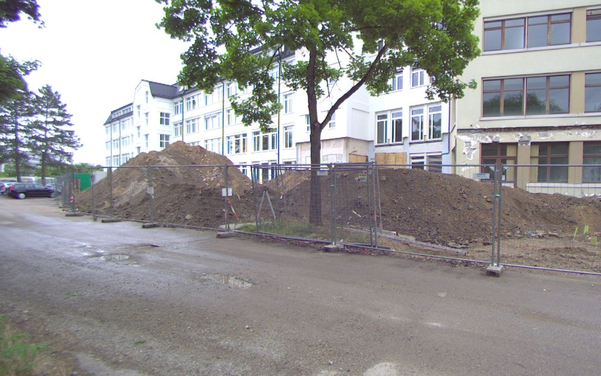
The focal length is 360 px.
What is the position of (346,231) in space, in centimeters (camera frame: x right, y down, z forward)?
(123, 111, 966)

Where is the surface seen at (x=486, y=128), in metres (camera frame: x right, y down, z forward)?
(12.52, -3.87, 23.88)

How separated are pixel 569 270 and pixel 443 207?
215 inches

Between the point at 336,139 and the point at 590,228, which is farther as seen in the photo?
the point at 336,139

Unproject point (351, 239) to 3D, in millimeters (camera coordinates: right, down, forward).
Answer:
(1281, 1216, 8962)

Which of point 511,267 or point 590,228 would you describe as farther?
point 590,228

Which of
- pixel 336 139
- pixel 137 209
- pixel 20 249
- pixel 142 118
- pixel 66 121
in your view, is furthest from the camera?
pixel 142 118

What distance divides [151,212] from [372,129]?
25.6 metres

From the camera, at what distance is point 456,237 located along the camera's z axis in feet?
35.7

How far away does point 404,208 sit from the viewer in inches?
479

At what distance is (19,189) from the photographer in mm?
36505

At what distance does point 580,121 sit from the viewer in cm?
2208

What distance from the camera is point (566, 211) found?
13.6 meters

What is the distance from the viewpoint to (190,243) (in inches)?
352

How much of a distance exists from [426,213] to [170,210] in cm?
950

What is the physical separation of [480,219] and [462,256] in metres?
5.06

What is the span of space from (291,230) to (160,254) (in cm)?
367

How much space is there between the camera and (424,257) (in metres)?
7.81

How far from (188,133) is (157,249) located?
58725mm

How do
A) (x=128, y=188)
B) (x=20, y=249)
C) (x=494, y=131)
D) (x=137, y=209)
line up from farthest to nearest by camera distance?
(x=494, y=131), (x=128, y=188), (x=137, y=209), (x=20, y=249)

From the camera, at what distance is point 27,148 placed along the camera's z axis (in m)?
53.3

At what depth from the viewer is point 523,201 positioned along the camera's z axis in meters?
14.2

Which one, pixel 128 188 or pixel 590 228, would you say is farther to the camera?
pixel 128 188
